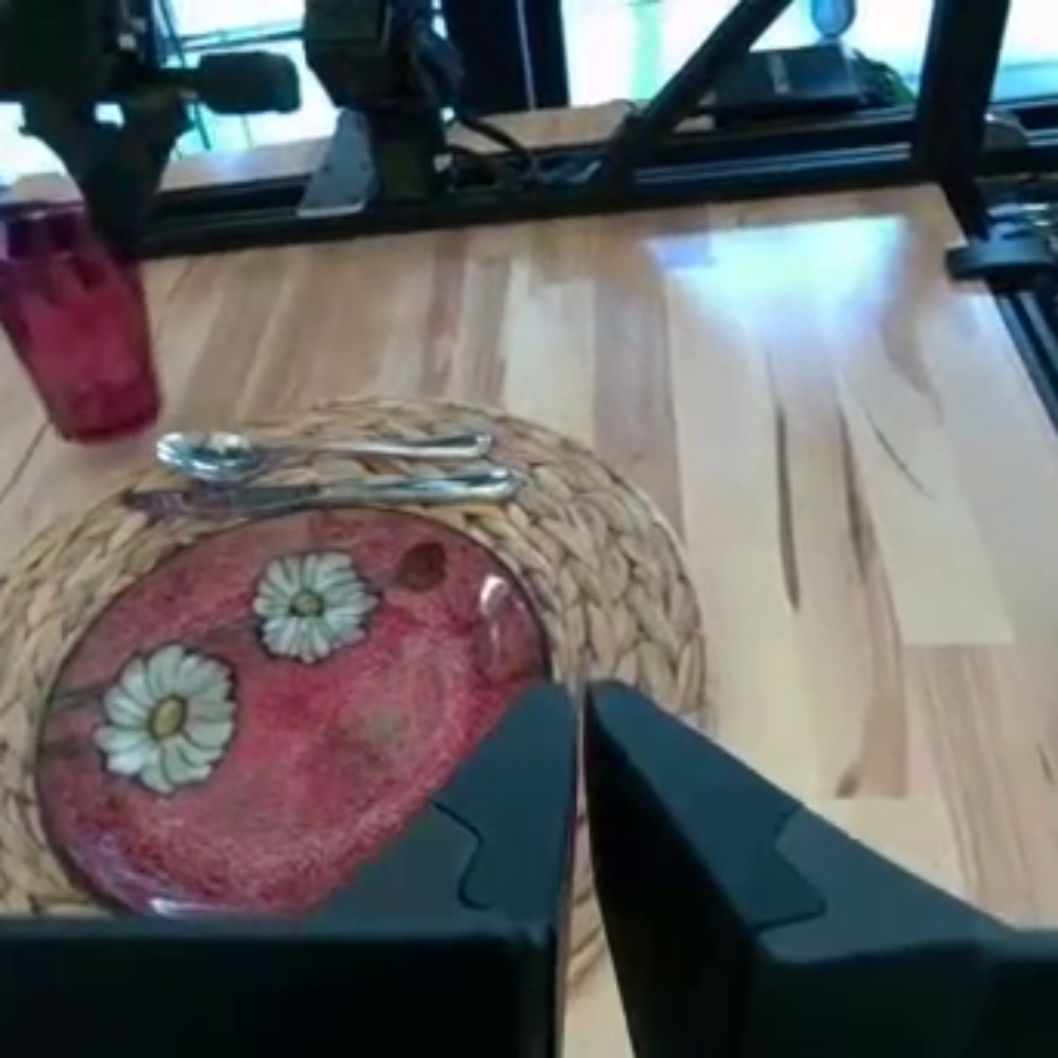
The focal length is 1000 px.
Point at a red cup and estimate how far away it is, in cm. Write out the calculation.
Pixel: (66, 294)
Edge pixels: (19, 205), (140, 430)
Size in the image = sqrt((140 - 19)^2 + (430 - 205)^2) = 255 px
Real size ≈ 14.4 cm
Depth = focal length * real size / size in the image = 1000 * 14.4 / 255 = 56.5 cm
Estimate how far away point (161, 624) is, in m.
0.477
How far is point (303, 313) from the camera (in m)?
0.705
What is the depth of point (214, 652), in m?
0.469
